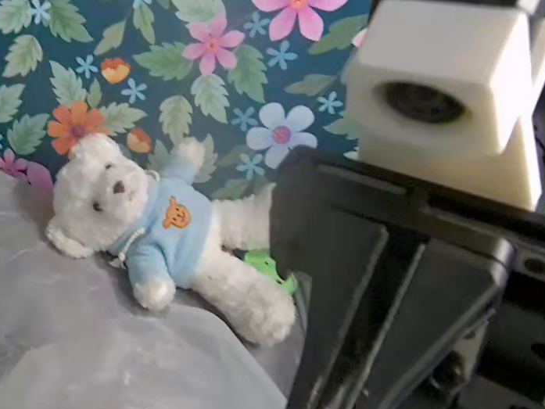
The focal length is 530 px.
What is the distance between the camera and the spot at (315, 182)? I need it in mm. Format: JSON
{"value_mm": 202}
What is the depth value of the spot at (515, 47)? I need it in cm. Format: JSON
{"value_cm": 13.7}
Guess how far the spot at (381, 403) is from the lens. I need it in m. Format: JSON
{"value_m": 0.168}
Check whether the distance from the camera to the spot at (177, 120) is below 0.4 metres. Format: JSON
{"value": false}
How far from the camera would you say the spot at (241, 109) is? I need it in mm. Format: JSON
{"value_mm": 729}
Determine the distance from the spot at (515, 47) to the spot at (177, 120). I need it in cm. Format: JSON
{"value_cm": 61.9}
